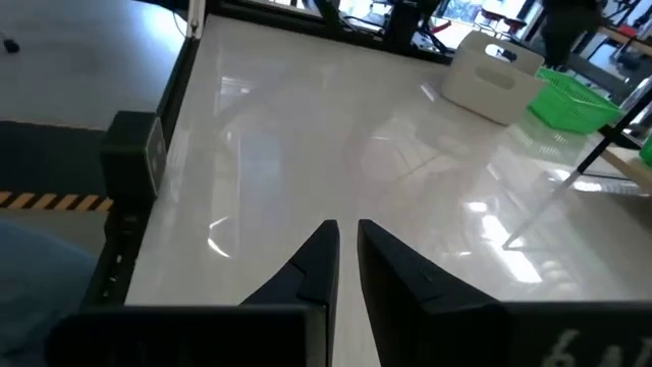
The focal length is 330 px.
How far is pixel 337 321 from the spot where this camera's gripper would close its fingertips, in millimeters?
121

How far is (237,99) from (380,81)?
0.247m

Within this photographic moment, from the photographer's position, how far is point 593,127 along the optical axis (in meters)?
0.578

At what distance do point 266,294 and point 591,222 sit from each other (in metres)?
0.440

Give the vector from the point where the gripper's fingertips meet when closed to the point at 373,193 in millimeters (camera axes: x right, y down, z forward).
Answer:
(33, -10, 202)

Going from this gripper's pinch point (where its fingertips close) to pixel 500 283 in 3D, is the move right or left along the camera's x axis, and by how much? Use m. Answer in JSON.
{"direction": "right", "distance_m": 0.130}

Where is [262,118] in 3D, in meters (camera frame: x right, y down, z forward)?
(-0.068, -0.070, 0.356)

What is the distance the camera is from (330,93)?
1.466ft

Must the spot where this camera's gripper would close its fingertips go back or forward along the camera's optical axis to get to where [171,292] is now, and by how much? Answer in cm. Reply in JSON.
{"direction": "forward", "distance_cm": 8.4}

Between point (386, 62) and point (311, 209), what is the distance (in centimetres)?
42.2

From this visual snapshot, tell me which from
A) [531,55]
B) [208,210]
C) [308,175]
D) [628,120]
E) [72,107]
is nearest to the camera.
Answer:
[208,210]

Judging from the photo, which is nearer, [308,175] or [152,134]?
[152,134]

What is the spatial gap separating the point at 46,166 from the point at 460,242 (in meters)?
1.439

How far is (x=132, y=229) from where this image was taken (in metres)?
0.214

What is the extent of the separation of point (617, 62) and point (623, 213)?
3.698m

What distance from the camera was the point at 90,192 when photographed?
3.808 ft

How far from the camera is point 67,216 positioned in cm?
107.5

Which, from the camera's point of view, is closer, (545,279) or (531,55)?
(545,279)

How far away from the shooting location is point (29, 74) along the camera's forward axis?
1526 millimetres

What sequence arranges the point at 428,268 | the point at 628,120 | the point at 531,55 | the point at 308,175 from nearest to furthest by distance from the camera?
the point at 428,268 < the point at 308,175 < the point at 628,120 < the point at 531,55

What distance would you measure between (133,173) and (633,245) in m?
0.484

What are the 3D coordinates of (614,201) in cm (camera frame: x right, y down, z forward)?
(37.3, 2.2, 42.7)

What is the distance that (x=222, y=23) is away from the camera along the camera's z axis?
0.538 m

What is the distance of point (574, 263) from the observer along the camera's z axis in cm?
31.0

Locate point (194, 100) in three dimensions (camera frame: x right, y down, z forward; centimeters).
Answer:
(-13.9, -8.8, 34.9)

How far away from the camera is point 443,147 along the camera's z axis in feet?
1.366

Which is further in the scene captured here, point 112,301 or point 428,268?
point 112,301
